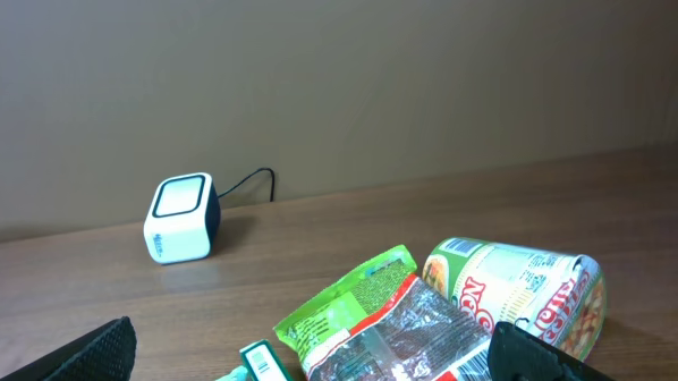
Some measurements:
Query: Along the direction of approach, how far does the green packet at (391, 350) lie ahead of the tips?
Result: Roughly 120 mm ahead of the tips.
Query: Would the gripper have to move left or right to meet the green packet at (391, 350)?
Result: Right, I think.
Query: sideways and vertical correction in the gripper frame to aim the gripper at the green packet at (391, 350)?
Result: Move 55 mm right and 131 mm down.
